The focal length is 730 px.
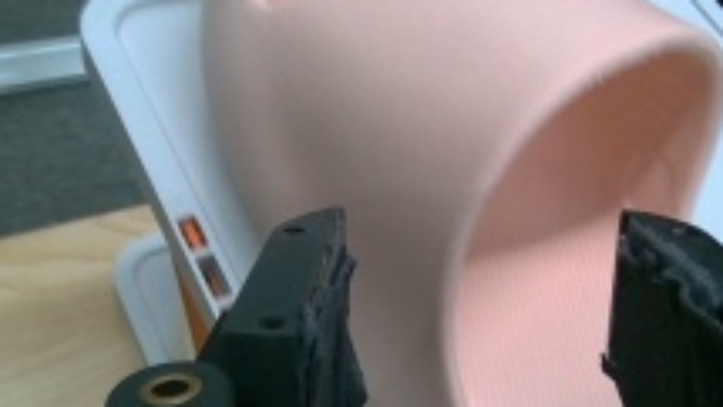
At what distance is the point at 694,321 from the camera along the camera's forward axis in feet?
0.261

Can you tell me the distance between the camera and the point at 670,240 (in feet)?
0.304

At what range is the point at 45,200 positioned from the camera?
1094 millimetres

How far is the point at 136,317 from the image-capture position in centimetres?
34.3

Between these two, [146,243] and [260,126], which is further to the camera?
[146,243]

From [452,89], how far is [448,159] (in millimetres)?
17

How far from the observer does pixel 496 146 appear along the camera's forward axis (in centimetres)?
14.2

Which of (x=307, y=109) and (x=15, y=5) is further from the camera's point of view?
(x=15, y=5)

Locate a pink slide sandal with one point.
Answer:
(489, 193)

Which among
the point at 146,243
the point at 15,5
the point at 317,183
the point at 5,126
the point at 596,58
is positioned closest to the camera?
the point at 596,58

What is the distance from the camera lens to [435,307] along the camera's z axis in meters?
0.142

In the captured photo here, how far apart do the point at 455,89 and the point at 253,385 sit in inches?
3.73

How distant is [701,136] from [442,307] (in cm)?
9.3

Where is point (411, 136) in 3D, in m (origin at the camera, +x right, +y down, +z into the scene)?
(0.011, -0.014, 0.156)

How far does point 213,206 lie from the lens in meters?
0.197

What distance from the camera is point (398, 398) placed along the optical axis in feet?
0.526

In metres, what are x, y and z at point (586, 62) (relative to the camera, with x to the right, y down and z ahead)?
(0.046, -0.029, 0.149)

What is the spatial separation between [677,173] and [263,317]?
15.0 cm
